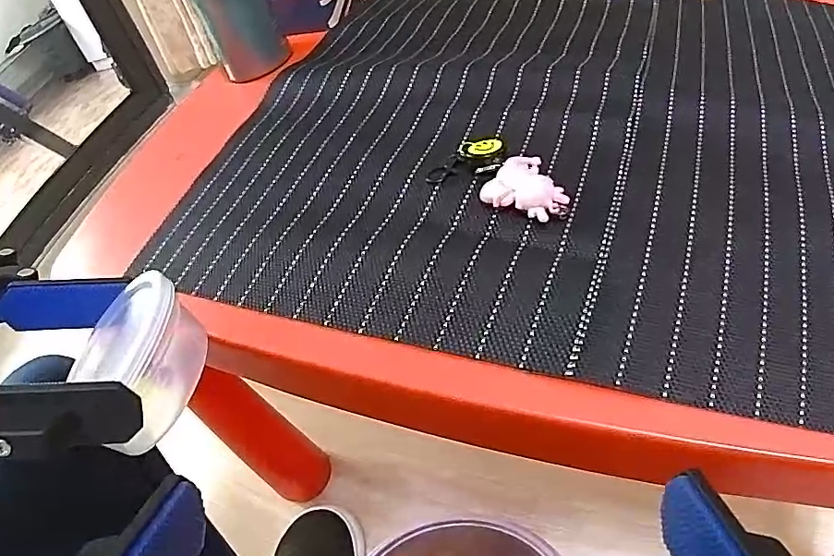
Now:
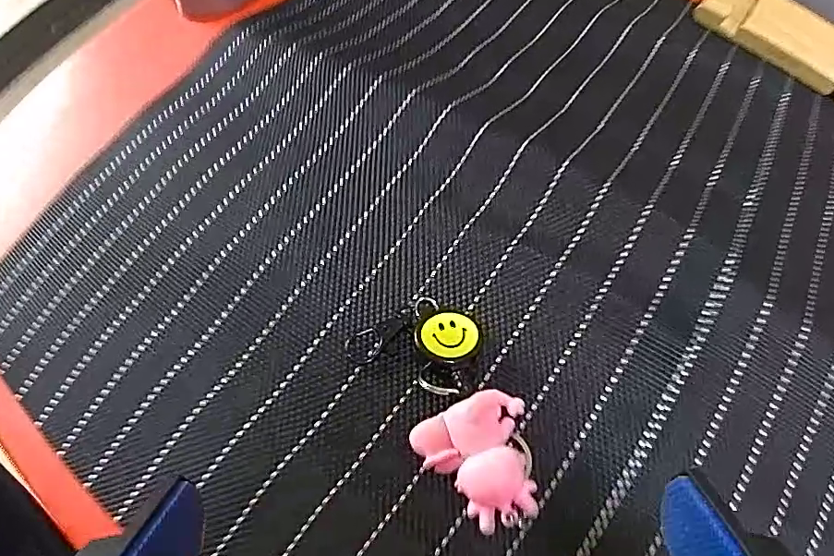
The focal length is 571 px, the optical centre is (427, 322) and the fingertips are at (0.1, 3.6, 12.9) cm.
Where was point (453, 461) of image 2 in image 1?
[509, 194]
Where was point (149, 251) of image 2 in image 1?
[271, 193]
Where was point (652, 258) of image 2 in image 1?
[590, 91]
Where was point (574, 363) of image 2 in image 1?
[566, 145]
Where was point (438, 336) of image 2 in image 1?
[479, 148]
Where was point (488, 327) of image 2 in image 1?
[507, 140]
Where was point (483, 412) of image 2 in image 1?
[517, 164]
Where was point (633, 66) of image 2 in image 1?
[549, 18]
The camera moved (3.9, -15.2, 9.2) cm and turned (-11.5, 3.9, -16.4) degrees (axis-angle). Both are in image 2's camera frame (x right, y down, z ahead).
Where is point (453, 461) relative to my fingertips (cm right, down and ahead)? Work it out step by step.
In image 1: (509, 194)
Lens distortion: small
With the camera's turn undone = (509, 194) rotated by (11.5, -3.9, 16.4) degrees = (525, 95)
Parallax in y = 95 − 461 = -366 px
Pixels from centre = 95 − 322 = -227 px
Depth = (focal length × move down − pixels from centre × move ahead) ÷ parallax = (571 × (-15.2) − (-227) × 9.2) ÷ (-366) = (-8679.2 − (-2088.4)) ÷ (-366) = -6590.8 ÷ (-366) = 18.0 cm
Right of the camera = (x − centre x) × depth ÷ focal length = (453 − 427) × 18.0 ÷ 571 = 0.8 cm
Down from the camera = (y − centre y) × depth ÷ focal length = (461 − 322) × 18.0 ÷ 571 = 4.4 cm
From the fingertips = (right, down, depth) − fingertips = (0.8, 4.4, 18.0) − (0.1, 3.6, 12.9) = (0.7, 0.8, 5.1) cm
Is that point where the fingertips would close? no
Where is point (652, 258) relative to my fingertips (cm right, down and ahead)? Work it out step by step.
In image 1: (590, 91)
Lens distortion: too large to triangulate
Depth ≈ 21.5 cm
Right of the camera ≈ 9.0 cm
Down from the camera ≈ -2.6 cm
From the fingertips = (right, down, depth) − fingertips = (9.0, -2.6, 21.5) − (0.1, 3.6, 12.9) = (8.9, -6.2, 8.6) cm
Is that point where the fingertips would close? no
